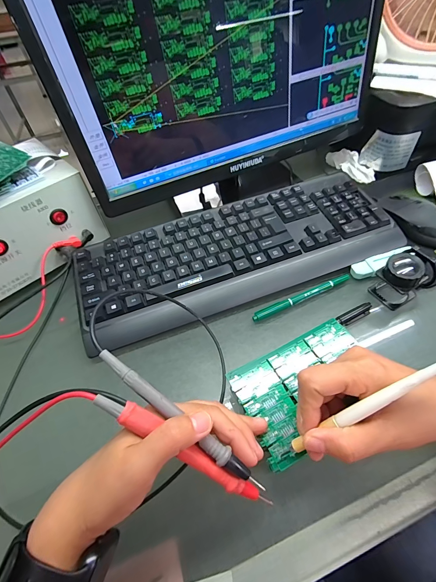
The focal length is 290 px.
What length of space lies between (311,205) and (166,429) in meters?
0.367

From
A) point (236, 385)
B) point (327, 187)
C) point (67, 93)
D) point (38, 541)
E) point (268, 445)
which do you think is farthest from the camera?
point (327, 187)

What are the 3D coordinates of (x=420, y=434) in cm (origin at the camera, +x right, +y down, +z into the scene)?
(13.6, 9.7, 19.6)

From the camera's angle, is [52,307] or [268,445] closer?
[268,445]

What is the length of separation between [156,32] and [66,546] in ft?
1.483

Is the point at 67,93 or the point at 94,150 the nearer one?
the point at 67,93

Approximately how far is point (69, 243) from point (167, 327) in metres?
0.192

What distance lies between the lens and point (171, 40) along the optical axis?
1.066ft

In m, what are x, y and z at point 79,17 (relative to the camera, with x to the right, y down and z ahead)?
(-0.134, -0.266, 0.287)

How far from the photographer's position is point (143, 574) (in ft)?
0.759

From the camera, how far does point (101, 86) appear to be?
1.069ft

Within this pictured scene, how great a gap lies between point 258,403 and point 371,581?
385 millimetres

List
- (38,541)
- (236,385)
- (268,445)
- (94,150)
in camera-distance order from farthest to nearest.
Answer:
(94,150)
(236,385)
(268,445)
(38,541)

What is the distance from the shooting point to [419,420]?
0.197 meters

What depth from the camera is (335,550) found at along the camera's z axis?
0.227 meters

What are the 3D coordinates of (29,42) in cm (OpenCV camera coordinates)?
(-18.1, -23.9, 28.3)

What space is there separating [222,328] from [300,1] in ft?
1.320

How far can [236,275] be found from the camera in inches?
14.76

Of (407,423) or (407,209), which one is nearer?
(407,423)

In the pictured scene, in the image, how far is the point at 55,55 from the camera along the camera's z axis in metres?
0.297

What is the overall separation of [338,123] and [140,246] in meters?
0.368

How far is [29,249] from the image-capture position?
38.8 cm

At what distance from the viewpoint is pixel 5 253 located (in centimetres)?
36.8
